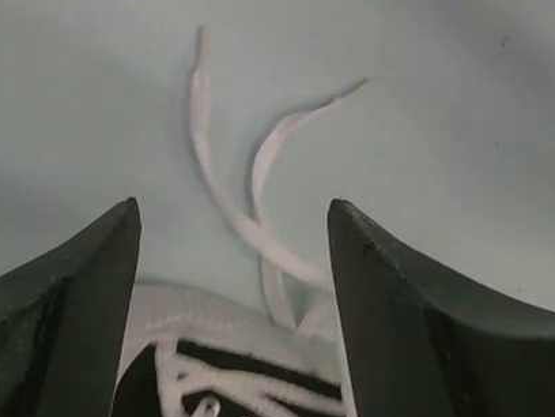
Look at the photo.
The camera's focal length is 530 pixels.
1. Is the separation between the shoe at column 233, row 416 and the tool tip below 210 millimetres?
yes
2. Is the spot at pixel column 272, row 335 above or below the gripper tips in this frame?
below
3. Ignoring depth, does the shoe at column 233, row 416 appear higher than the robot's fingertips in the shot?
no
